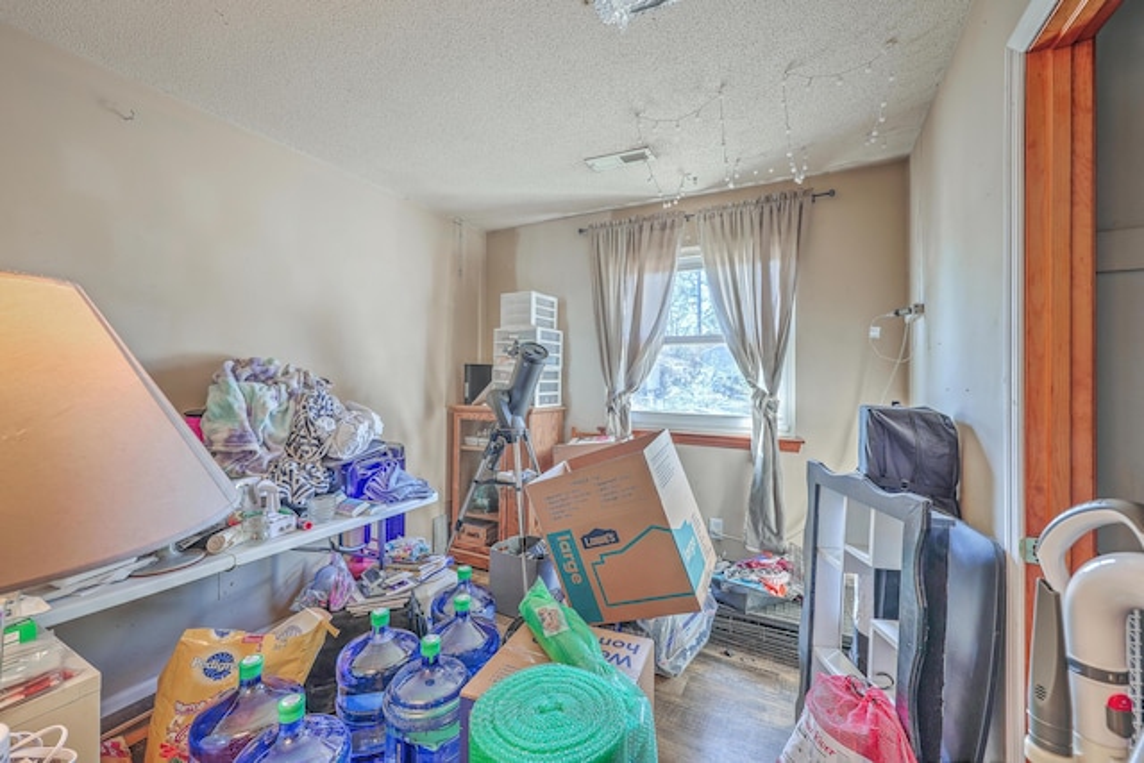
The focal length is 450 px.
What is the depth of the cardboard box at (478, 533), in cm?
312.8
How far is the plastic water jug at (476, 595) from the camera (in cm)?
187.2
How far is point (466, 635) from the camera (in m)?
1.453
